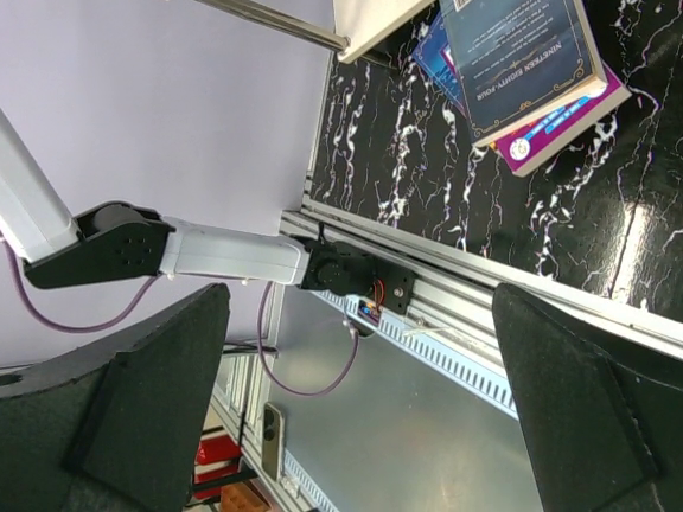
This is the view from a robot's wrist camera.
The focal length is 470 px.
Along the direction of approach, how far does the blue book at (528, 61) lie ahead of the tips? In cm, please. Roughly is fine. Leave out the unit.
35
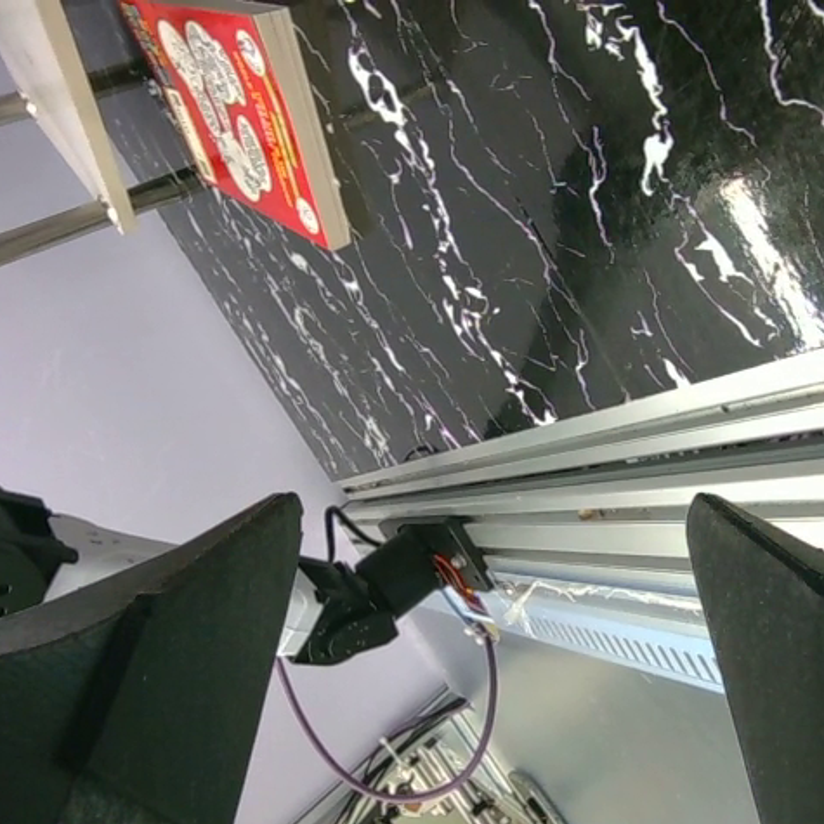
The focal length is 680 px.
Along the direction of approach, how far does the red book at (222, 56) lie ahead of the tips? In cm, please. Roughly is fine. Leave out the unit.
32
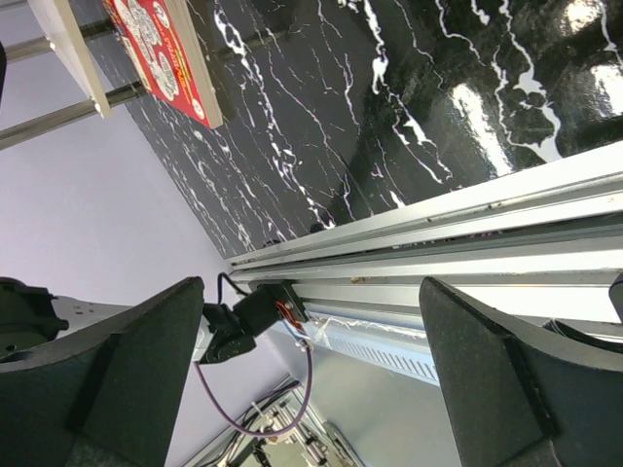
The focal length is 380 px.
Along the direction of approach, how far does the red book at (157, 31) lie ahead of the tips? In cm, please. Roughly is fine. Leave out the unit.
32
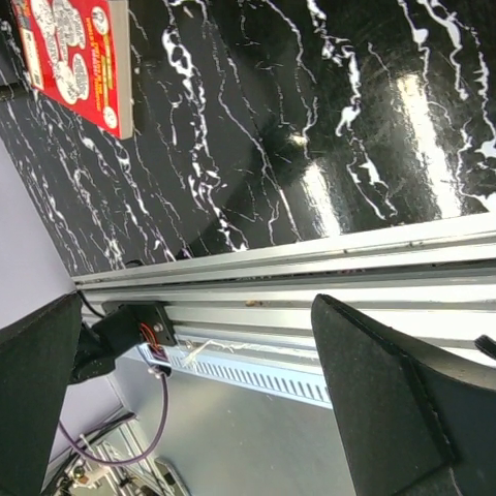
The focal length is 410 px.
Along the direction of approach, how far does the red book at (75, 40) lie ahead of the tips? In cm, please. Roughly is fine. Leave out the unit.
35
